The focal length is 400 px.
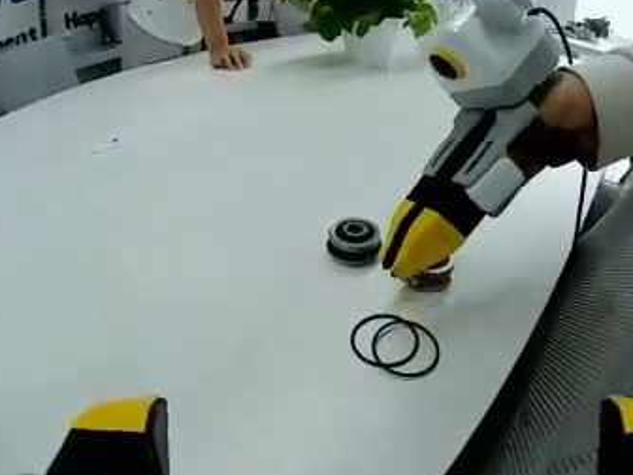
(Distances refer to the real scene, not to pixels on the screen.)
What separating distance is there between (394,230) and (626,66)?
20.5 centimetres

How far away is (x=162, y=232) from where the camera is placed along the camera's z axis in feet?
1.183

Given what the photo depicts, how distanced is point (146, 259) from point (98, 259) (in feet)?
0.174

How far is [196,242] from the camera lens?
346mm

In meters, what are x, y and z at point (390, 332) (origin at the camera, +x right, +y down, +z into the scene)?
(0.048, 0.063, 0.255)

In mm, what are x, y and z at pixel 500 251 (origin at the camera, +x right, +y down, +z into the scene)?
(157, 13, 317)

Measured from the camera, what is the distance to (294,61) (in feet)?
3.180

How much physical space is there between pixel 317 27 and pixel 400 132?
50.5 cm

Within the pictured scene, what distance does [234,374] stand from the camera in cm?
23.4

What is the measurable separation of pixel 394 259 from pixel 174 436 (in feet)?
0.586

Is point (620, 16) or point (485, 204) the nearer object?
point (485, 204)

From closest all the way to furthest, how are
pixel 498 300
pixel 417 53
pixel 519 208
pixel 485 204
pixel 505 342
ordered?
1. pixel 485 204
2. pixel 505 342
3. pixel 498 300
4. pixel 519 208
5. pixel 417 53

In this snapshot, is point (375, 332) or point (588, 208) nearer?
point (375, 332)

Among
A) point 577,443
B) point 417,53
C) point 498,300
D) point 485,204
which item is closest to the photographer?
point 577,443

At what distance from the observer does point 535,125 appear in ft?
0.659

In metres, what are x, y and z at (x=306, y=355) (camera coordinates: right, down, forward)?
(-0.008, 0.074, 0.245)

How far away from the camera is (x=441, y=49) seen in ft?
0.703

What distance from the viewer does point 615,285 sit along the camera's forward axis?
0.753ft

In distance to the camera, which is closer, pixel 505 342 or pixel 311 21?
pixel 505 342

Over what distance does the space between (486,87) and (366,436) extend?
213 mm

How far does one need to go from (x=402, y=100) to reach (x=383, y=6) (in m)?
0.300

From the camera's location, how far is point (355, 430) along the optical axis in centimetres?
19.9

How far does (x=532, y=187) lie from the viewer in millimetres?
408
